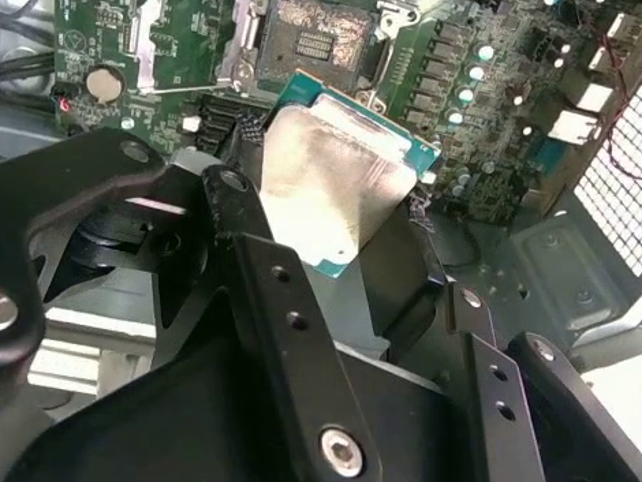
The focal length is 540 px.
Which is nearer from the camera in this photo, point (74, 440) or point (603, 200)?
point (74, 440)

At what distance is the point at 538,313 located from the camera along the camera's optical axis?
0.287 meters

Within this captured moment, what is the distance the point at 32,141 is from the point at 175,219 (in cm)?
26.1

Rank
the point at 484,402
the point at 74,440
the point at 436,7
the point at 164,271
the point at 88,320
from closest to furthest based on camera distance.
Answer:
the point at 74,440
the point at 484,402
the point at 164,271
the point at 88,320
the point at 436,7

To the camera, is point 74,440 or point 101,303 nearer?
point 74,440

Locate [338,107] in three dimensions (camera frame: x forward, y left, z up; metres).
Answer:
(0.135, -0.004, 0.033)

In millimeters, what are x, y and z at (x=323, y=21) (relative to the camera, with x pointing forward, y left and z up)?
(287, -1, 119)

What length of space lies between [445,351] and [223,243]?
4.7 centimetres

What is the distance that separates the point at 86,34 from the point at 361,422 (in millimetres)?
294

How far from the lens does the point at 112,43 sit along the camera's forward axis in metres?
0.293

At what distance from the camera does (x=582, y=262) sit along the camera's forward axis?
0.288 m

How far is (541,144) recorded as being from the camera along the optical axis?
338mm

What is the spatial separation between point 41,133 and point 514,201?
0.304 m

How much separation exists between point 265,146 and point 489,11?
0.690 feet

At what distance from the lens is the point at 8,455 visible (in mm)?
56

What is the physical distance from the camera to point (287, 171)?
0.470 ft

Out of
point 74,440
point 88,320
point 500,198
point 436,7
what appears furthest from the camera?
point 500,198

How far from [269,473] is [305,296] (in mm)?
29

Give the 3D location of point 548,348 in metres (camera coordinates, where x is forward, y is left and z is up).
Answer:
(0.116, -0.047, -0.022)

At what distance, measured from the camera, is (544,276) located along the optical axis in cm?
29.6

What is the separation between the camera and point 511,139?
340 mm

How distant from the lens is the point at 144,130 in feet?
1.076
